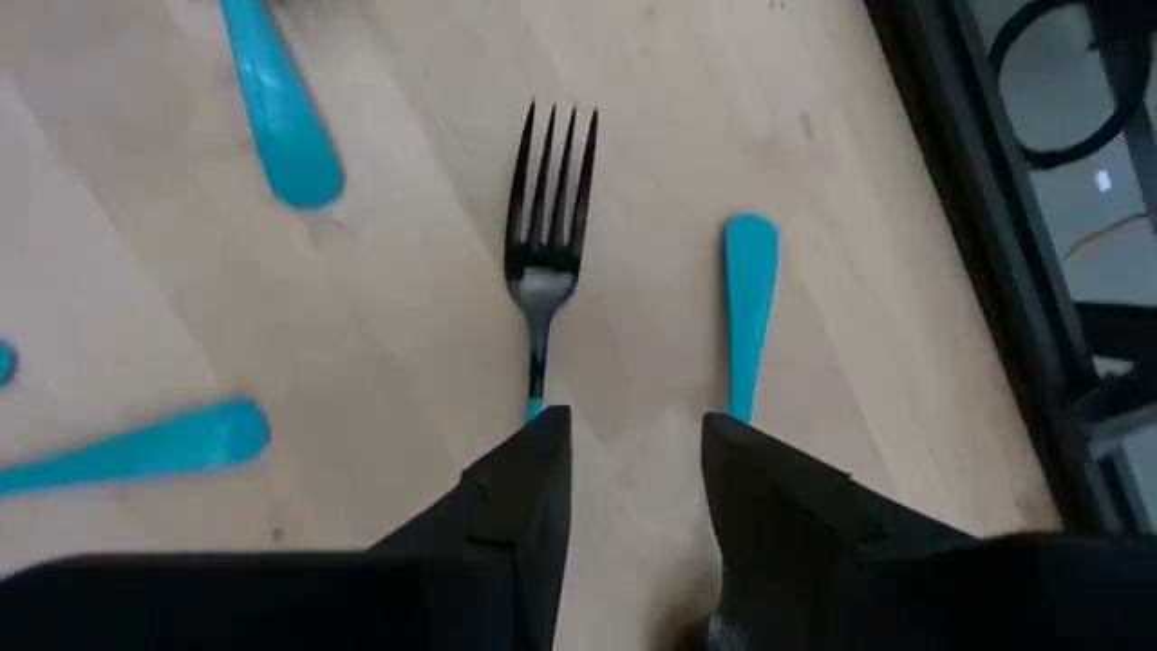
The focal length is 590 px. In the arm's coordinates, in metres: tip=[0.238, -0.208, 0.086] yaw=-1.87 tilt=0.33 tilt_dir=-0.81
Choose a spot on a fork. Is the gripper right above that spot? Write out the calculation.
Fork: at (545, 246)
Spot straight below the gripper: (567, 363)
Error right in the image ≈ -0.008 m
Error up in the image ≈ 0.039 m
Image right, in the arm's axes = (cos(yaw), sin(yaw)) = (cos(-1.87), sin(-1.87)) = (-0.295, -0.956)
Image up, in the arm's axes = (-sin(yaw), cos(yaw)) = (0.956, -0.295)
Move = error right * image right + error up * image up = -0.008 * (-0.295, -0.956) + 0.039 * (0.956, -0.295) = (0.040, -0.004) m
Target = tip + move = (0.238, -0.208) + (0.040, -0.004) = (0.278, -0.212) m
Distance to move = sqrt(0.040^2 + (-0.004)^2) = 0.040 m
Lined up (within 0.02 m)? 0.040 >= 0.02, so no
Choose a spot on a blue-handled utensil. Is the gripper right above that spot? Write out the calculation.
Blue-handled utensil: at (214, 436)
Spot straight below the gripper: (567, 363)
Error right in the image ≈ -0.112 m
Error up in the image ≈ -0.021 m
Image right, in the arm's axes = (cos(yaw), sin(yaw)) = (cos(-1.87), sin(-1.87)) = (-0.295, -0.956)
Image up, in the arm's axes = (-sin(yaw), cos(yaw)) = (0.956, -0.295)
Move = error right * image right + error up * image up = -0.112 * (-0.295, -0.956) + (-0.021) * (0.956, -0.295) = (0.013, 0.113) m
Target = tip + move = (0.238, -0.208) + (0.013, 0.113) = (0.251, -0.095) m
Distance to move = sqrt(0.013^2 + 0.113^2) = 0.114 m
Lined up (within 0.02 m)? 0.114 >= 0.02, so no
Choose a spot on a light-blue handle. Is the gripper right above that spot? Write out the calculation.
Light-blue handle: at (295, 147)
Spot straight below the gripper: (567, 363)
Error right in the image ≈ -0.084 m
Error up in the image ≈ 0.068 m
Image right, in the arm's axes = (cos(yaw), sin(yaw)) = (cos(-1.87), sin(-1.87)) = (-0.295, -0.956)
Image up, in the arm's axes = (-sin(yaw), cos(yaw)) = (0.956, -0.295)
Move = error right * image right + error up * image up = -0.084 * (-0.295, -0.956) + 0.068 * (0.956, -0.295) = (0.090, 0.060) m
Target = tip + move = (0.238, -0.208) + (0.090, 0.060) = (0.328, -0.148) m
Distance to move = sqrt(0.090^2 + 0.060^2) = 0.108 m
Lined up (within 0.02 m)? 0.108 >= 0.02, so no
